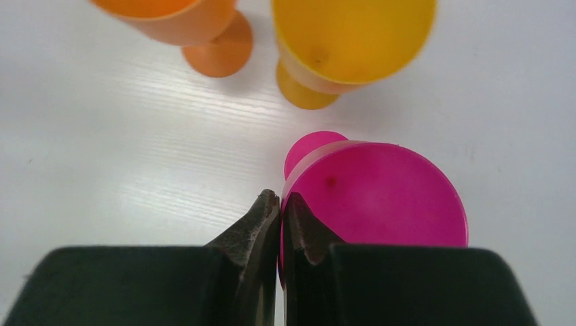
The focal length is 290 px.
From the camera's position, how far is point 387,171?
0.488 ft

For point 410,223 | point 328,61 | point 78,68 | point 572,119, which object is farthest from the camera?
point 572,119

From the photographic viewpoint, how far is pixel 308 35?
8.81 inches

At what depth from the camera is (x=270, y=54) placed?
303 mm

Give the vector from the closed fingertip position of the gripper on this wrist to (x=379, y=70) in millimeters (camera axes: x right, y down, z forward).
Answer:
(54, -69, 13)

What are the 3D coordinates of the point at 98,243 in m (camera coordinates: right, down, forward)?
(-0.204, 0.089, 0.315)

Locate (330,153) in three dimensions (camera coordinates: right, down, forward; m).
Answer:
(0.022, -0.004, 0.144)

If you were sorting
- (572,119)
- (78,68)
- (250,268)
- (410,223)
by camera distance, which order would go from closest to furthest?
1. (250,268)
2. (410,223)
3. (78,68)
4. (572,119)

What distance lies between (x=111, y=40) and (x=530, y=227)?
50.0 centimetres

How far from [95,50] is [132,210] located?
17.0 cm

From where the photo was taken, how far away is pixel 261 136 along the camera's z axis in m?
0.310

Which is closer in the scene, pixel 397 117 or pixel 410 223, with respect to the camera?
pixel 410 223

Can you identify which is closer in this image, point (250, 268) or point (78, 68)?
point (250, 268)

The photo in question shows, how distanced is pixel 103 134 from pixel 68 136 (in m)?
0.036

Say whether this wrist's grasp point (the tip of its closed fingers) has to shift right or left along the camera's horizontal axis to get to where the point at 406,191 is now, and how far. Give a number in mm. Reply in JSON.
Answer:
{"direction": "right", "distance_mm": 64}

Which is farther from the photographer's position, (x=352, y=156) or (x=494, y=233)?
(x=494, y=233)

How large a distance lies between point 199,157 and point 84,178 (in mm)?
124

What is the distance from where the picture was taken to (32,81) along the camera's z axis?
0.297 m

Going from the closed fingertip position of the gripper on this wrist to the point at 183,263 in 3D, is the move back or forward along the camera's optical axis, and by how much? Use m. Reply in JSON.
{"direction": "back", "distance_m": 0.116}

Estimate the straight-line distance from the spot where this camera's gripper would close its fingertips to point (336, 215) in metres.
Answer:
0.035

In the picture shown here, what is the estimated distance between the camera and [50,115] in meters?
0.300

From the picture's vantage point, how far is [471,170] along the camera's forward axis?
322 millimetres

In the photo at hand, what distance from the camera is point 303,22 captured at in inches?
7.97

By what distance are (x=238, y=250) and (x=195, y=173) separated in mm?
252

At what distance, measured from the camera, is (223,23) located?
18.8cm

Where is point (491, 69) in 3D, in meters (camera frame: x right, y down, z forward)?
(0.221, -0.099, 0.312)

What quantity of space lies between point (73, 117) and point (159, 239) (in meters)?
0.156
